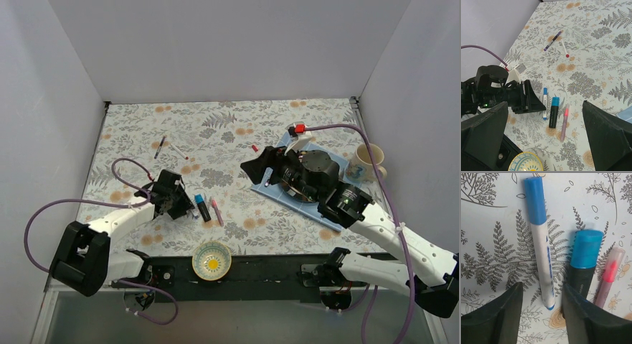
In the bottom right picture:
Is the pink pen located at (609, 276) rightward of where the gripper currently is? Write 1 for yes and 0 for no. 1
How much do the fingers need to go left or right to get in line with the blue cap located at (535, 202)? left: 0.4 centimeters
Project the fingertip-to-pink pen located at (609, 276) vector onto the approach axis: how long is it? 3.2 centimeters
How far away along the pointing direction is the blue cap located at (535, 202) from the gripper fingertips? 2.5 centimeters
